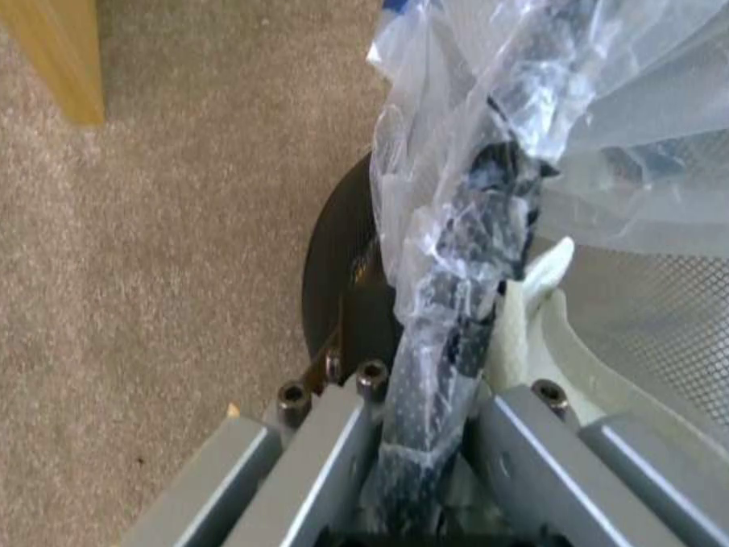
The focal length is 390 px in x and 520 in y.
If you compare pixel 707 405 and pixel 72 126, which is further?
pixel 72 126

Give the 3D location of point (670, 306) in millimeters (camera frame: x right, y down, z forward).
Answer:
(163, 13, 209)

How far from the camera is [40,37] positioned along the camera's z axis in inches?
9.59

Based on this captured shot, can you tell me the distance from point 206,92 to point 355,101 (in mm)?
147

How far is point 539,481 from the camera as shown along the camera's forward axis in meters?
0.079

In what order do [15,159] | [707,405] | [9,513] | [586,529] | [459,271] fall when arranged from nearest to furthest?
[586,529] < [459,271] < [707,405] < [9,513] < [15,159]

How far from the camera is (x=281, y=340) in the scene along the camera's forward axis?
35.8cm

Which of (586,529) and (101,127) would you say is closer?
(586,529)

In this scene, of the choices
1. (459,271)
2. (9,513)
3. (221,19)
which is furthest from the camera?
(221,19)

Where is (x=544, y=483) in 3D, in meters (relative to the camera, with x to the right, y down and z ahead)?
(0.036, 0.031, 0.077)

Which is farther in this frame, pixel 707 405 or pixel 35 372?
pixel 35 372

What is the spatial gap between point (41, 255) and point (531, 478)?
0.375m

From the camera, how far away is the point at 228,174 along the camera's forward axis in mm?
363

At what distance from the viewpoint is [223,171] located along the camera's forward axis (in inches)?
14.24

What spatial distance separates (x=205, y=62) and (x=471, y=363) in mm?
367

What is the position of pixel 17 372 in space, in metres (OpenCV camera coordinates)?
(-0.268, 0.057, 0.291)

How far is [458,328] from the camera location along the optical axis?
0.314ft

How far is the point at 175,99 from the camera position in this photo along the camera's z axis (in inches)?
14.04

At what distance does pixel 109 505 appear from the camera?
299 mm

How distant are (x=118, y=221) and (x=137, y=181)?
0.101ft

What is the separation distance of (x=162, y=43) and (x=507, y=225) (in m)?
0.379

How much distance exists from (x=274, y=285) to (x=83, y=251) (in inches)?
6.23

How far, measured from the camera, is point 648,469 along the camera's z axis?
0.249 feet
